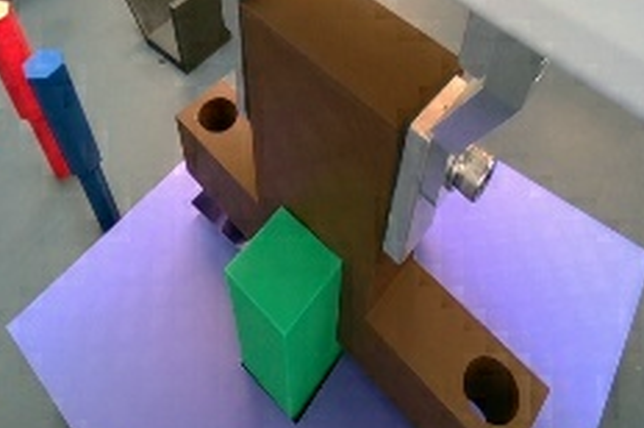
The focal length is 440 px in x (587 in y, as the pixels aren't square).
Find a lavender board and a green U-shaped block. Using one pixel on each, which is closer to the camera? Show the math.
Lavender board: at (137, 346), depth: about 20.3 cm
Green U-shaped block: at (284, 287), depth: about 15.2 cm
Comparison: 15.2 < 20.3
Answer: green U-shaped block
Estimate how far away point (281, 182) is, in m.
0.171
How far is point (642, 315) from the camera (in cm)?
26.3
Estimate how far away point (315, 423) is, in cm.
18.4
